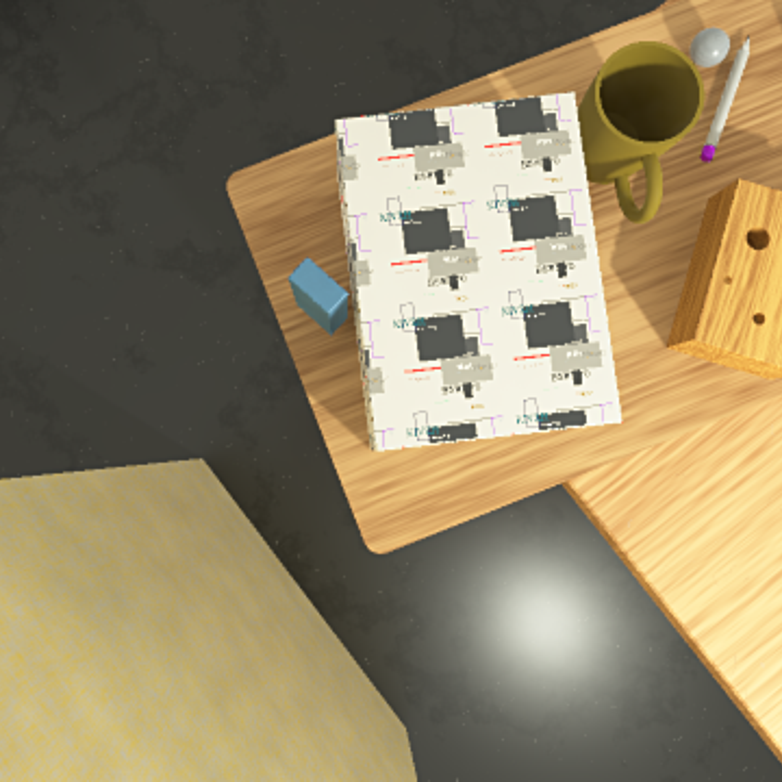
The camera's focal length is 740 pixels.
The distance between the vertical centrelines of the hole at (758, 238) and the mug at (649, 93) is 12.2 cm.
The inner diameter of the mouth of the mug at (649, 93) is 6.4 cm.
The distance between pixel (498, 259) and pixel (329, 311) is 11.1 cm.
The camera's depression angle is 85°.
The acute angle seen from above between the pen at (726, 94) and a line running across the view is 70°.
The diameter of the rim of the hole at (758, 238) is 1.6 cm.
